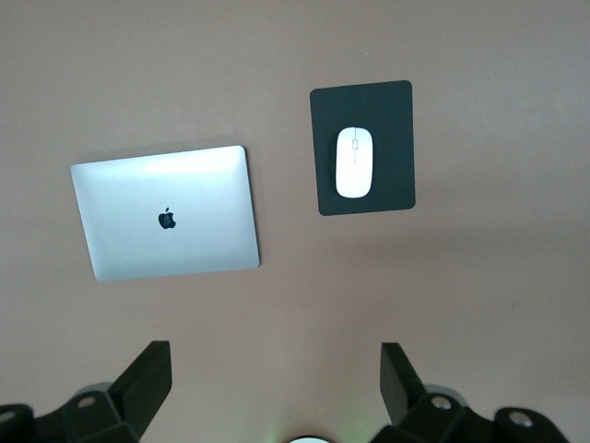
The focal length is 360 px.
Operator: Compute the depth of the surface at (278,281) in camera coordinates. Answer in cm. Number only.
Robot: 64.5
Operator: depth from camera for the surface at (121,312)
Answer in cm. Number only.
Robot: 66.7
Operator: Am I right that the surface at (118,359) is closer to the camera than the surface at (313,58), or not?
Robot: no
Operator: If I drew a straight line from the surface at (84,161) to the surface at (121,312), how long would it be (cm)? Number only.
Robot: 28.1
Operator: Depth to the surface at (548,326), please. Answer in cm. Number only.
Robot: 64.3
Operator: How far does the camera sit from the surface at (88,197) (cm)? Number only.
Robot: 62.2
